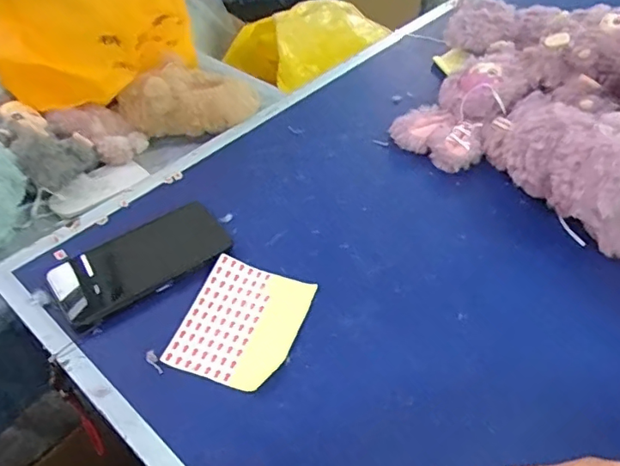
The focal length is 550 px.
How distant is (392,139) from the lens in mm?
669

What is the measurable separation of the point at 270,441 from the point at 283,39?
792 mm

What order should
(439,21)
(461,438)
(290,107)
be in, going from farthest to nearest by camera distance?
(439,21), (290,107), (461,438)

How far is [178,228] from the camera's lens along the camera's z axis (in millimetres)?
546

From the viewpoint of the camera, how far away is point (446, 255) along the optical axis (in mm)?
545

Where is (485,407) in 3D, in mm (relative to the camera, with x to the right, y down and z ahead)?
(141, 140, 439)

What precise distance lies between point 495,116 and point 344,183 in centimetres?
20.4

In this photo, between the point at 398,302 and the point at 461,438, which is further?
the point at 398,302

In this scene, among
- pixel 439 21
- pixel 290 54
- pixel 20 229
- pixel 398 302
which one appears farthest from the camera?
pixel 290 54

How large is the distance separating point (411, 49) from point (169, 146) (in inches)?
15.32

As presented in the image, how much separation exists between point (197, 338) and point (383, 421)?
0.172 metres

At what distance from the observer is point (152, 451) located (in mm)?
408

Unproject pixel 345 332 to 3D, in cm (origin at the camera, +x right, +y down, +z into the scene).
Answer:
(3.1, 8.7, 48.1)

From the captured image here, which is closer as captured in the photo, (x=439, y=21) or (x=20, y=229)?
(x=20, y=229)

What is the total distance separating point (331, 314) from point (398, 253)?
0.103 meters

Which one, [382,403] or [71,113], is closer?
[382,403]

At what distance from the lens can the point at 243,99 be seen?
688 millimetres

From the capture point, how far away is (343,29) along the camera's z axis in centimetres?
96.7

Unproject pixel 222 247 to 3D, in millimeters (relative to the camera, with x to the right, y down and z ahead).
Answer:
(-86, 14, 542)

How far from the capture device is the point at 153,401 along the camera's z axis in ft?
1.438

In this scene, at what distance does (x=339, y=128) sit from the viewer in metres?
0.680

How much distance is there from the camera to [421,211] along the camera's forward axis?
1.954 ft

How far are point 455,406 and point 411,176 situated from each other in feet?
0.934
